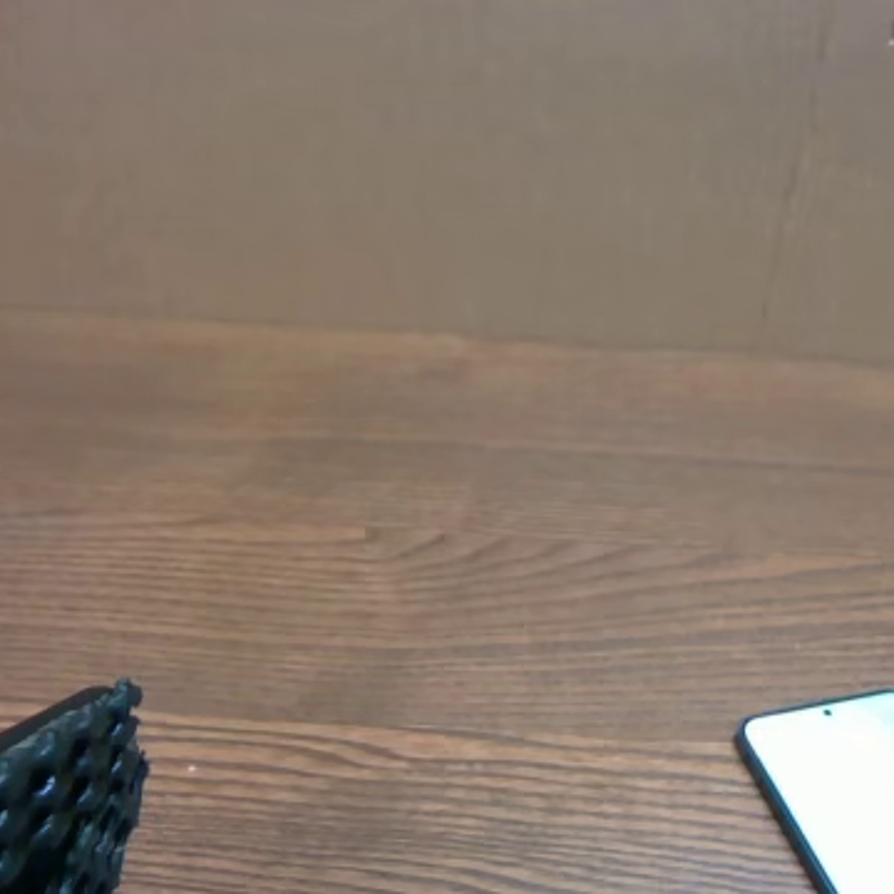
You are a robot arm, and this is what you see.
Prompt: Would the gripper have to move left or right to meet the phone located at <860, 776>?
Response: Right.

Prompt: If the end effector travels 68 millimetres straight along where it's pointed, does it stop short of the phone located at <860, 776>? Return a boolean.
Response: true

